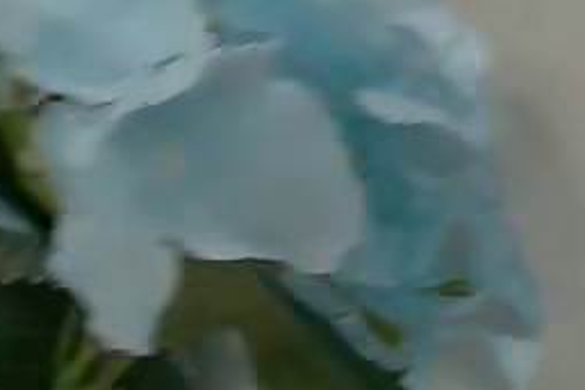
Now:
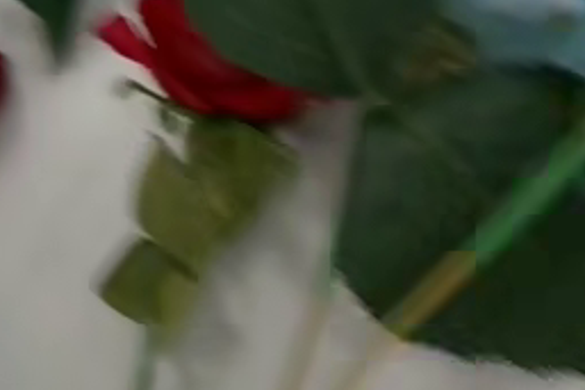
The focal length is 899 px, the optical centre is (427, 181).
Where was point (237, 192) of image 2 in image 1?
out of view
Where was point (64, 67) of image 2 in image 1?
out of view
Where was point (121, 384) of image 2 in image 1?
out of view
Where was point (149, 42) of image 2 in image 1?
out of view
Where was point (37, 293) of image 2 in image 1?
out of view
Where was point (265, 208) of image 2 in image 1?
out of view
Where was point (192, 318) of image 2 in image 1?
out of view
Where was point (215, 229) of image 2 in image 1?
out of view
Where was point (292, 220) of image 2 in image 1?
out of view
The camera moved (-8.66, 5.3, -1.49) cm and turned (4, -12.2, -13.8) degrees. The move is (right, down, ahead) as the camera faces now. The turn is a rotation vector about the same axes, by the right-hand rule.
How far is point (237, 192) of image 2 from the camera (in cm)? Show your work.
Match in image 1: out of view, so can't triangulate
Depth ≈ 31.7 cm
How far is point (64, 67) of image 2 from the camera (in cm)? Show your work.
Match in image 1: out of view, so can't triangulate
Depth ≈ 41.2 cm
